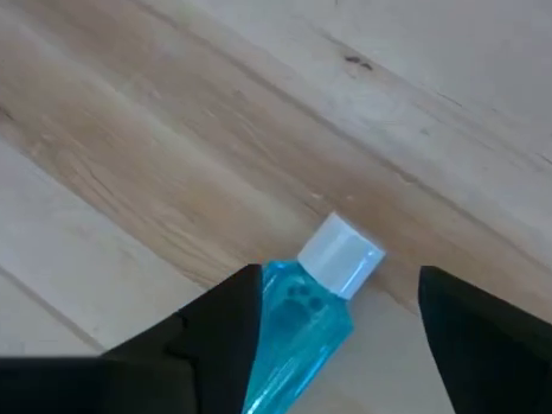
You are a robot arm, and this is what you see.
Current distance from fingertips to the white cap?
About 1 centimeter.

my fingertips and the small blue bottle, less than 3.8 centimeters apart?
Yep.

